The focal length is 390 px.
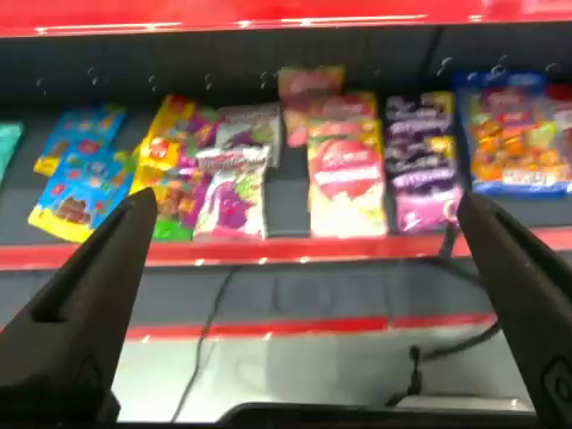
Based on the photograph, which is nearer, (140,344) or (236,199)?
(236,199)

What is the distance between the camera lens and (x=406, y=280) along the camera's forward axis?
95.7cm

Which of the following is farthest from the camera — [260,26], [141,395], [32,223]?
[141,395]

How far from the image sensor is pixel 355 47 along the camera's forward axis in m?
0.626

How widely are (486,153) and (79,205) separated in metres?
0.611

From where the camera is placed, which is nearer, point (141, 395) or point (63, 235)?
point (63, 235)

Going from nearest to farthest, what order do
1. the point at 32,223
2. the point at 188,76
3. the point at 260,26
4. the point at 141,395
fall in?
the point at 260,26 < the point at 32,223 < the point at 188,76 < the point at 141,395

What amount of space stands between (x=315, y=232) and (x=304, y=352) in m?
0.493

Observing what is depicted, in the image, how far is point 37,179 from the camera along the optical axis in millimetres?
597

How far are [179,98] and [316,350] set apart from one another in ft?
2.173

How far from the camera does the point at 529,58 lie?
67.1cm

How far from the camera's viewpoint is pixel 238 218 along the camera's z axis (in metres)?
0.570

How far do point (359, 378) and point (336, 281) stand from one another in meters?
0.241

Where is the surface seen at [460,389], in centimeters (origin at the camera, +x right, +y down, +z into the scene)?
(41.7, 41.9, 94.0)

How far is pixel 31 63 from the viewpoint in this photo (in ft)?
1.999

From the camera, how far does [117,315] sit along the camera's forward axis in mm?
94

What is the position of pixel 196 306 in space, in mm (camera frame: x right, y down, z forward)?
(-208, 215, 905)

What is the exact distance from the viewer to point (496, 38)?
629 millimetres

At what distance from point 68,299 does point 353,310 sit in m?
0.892

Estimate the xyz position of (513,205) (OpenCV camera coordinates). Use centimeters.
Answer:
(34.4, -1.3, 60.3)

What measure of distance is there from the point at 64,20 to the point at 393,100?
0.547 m

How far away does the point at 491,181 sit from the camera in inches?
23.29
